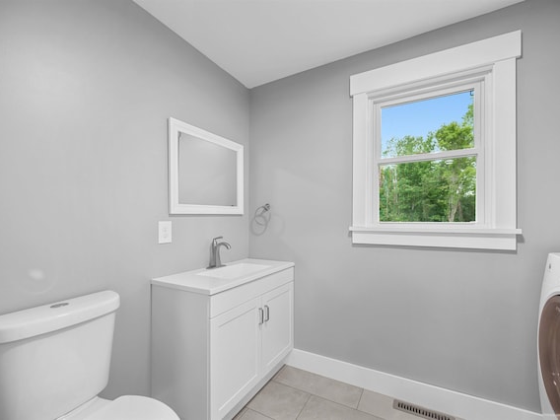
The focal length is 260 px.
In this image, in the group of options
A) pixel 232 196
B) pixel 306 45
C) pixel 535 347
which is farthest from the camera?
pixel 232 196

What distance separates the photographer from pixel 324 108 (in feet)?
6.72

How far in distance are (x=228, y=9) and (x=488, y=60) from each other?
1.56 m

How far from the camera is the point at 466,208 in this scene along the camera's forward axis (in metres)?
1.64

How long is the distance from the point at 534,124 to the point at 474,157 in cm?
31

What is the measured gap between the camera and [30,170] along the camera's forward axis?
1088mm

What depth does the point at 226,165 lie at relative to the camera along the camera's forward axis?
2.14m

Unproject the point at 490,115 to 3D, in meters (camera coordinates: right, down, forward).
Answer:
(1.26, -0.56, 1.51)

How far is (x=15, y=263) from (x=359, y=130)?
200 centimetres

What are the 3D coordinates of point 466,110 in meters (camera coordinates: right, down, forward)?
(1.23, -0.65, 1.66)

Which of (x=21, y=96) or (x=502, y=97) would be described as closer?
(x=21, y=96)

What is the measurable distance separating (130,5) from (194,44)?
0.44 meters

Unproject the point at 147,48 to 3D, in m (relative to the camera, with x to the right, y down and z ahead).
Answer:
(-0.78, -0.96, 1.56)

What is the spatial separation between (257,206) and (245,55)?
120 cm

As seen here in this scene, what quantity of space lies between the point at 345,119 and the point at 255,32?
85cm

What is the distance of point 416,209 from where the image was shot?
180 cm

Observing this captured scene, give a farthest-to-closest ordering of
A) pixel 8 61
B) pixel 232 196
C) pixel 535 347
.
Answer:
pixel 232 196 > pixel 535 347 > pixel 8 61

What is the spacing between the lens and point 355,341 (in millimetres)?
1898

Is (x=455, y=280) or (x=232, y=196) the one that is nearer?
(x=455, y=280)

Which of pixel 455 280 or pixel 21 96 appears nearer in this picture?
pixel 21 96

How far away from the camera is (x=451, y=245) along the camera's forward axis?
5.20 ft

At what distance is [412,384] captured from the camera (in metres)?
1.68

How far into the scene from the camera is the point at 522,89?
142cm
